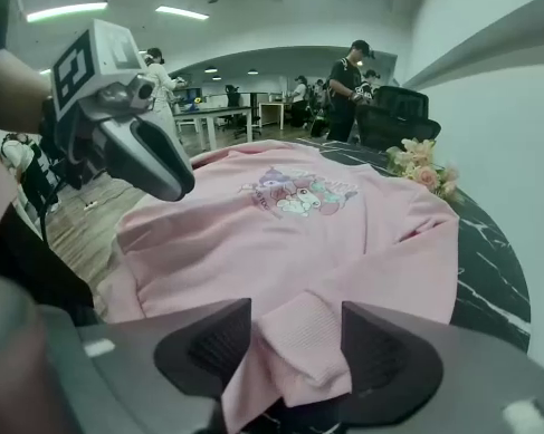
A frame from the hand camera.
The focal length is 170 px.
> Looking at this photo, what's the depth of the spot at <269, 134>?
3832 millimeters.
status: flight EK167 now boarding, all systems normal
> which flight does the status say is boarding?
the flight that's boarding is EK167.
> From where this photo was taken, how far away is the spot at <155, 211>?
245 millimeters.
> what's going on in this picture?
a pink sweatshirt with a cartoon design is spread on a dark marbled round table with gripper jaws at its sleeve, while people stand in a workspace behind it.
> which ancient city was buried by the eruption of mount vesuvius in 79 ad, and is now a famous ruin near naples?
pompeii
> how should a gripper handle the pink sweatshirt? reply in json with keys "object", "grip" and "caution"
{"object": "pink sweatshirt", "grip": "pinch the fabric gently but firmly and move it slowly", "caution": "avoid snagging the knit or scraping the printed design"}
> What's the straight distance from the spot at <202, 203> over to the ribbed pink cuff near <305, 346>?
224 millimeters.
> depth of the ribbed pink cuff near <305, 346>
101 millimeters.
